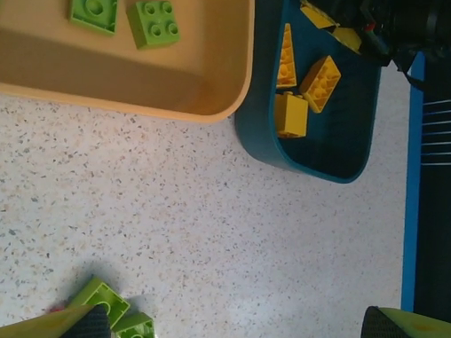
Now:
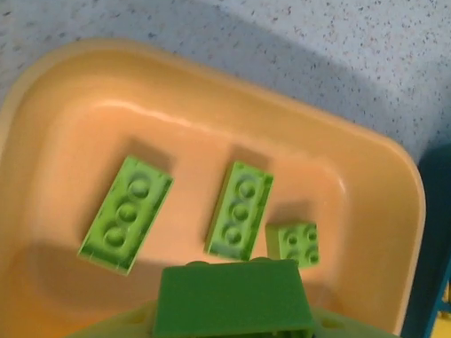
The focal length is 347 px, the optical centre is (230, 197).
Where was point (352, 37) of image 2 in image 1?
out of view
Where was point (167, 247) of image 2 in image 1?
[30, 18]
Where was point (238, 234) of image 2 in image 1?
[98, 5]
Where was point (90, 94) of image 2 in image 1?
out of view
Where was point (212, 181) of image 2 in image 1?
out of view
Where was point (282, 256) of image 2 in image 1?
[144, 28]
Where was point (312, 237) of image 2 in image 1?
[168, 10]
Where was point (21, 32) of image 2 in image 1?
out of view
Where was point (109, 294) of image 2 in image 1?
out of view
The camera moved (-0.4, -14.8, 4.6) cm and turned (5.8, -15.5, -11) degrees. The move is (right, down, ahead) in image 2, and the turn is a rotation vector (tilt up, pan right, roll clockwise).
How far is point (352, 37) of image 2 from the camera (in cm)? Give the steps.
Same point in image 1: out of view, so can't triangulate
Estimated depth ≈ 27.5 cm
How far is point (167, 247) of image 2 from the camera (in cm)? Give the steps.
Same point in image 1: (30, 18)
Lens distortion: small
Without the rotation = (30, 18) rotated by (-5.8, 15.5, 11) degrees = (174, 53)
Shift in y = 53 − 247 = -194 px
Pixels from centre = 53 − 197 = -144 px
Depth = (focal length × move down − pixels from centre × move ahead) ÷ shift = (347 × (-14.8) − (-144) × 4.6) ÷ (-194) = (-5135.6 − (-662.4)) ÷ (-194) = -4473.2 ÷ (-194) = 23.1 cm
